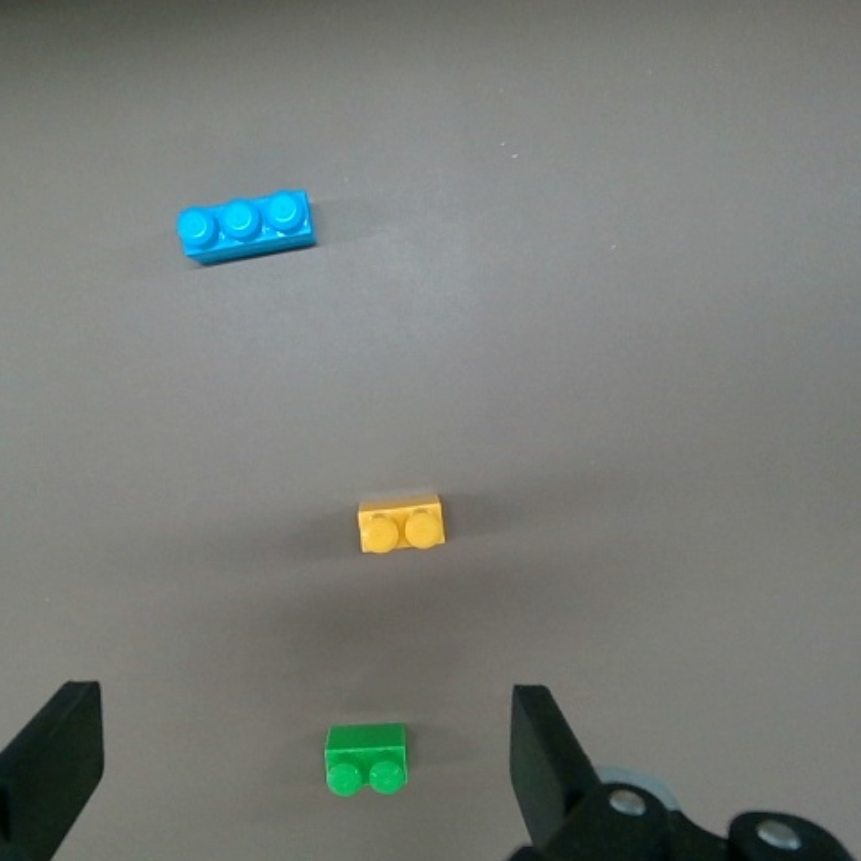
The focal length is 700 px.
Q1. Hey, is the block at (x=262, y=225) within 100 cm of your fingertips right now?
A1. Yep

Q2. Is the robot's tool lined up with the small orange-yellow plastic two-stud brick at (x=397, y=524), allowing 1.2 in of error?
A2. Nope

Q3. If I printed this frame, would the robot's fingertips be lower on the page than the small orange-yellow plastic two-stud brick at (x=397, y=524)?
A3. Yep

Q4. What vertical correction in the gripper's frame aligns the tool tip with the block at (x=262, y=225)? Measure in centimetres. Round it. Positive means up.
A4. 19

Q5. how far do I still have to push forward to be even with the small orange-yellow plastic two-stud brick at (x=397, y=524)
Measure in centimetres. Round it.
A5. 35

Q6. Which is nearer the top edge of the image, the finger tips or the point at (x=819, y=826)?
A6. The finger tips

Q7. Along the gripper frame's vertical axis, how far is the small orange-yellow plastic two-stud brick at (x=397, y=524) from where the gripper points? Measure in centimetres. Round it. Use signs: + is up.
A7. -3

